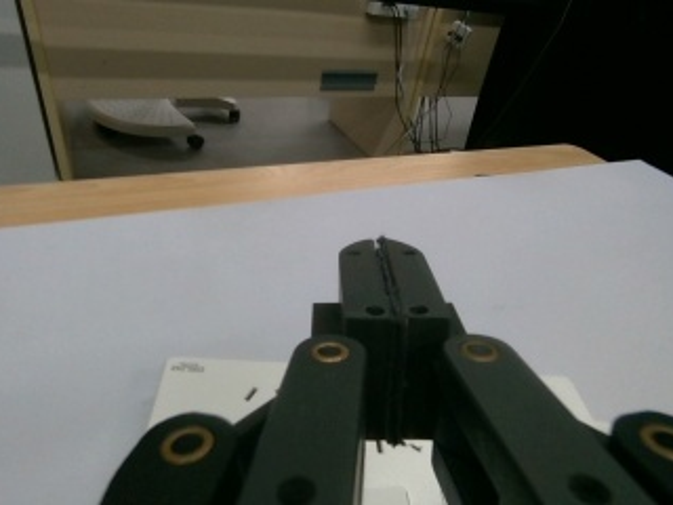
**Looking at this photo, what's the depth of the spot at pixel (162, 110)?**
170.2 centimetres

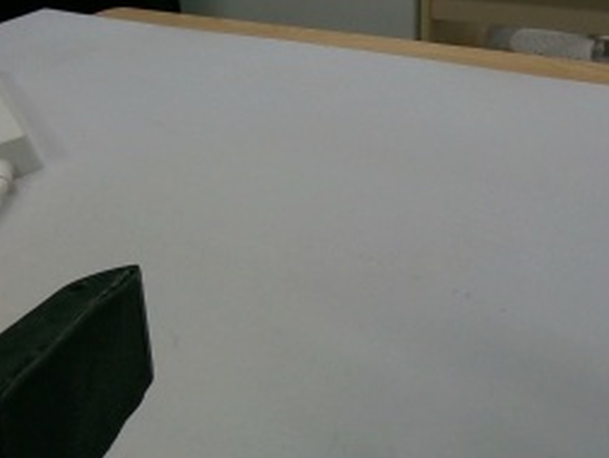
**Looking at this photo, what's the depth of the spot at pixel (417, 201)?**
26.4 centimetres

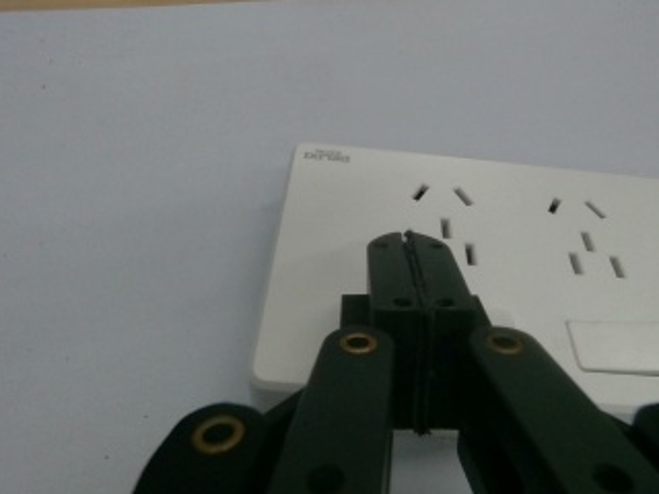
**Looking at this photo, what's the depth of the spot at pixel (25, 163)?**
17.6 centimetres

